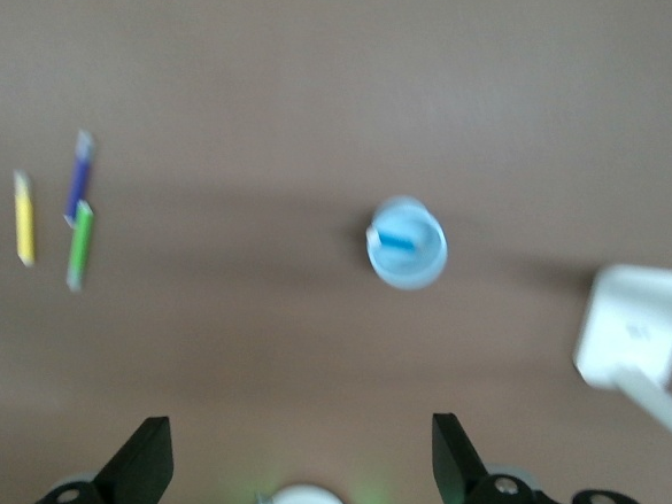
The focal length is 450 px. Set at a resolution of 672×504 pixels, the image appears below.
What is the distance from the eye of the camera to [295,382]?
682 mm

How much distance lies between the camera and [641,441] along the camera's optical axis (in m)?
0.652

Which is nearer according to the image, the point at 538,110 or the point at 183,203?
the point at 538,110

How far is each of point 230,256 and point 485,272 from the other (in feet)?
1.187

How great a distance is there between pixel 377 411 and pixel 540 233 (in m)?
0.353

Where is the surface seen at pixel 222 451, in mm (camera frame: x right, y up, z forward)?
(-189, -332, 725)

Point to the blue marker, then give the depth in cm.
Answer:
(396,239), 60.5 cm

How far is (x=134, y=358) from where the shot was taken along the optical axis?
699 mm

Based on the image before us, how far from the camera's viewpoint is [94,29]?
0.589 metres

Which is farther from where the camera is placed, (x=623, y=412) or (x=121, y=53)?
(x=623, y=412)

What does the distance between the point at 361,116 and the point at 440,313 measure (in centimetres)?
29.5

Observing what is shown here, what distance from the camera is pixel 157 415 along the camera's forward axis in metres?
0.720

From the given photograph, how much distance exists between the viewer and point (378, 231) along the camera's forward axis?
0.602m

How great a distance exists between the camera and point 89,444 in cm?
74.8

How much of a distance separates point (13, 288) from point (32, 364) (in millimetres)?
132

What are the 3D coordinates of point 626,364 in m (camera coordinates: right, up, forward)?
(0.399, -0.155, 0.606)

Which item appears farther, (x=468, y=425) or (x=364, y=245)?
(x=468, y=425)

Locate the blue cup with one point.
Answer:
(423, 268)

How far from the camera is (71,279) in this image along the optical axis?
26.46 inches
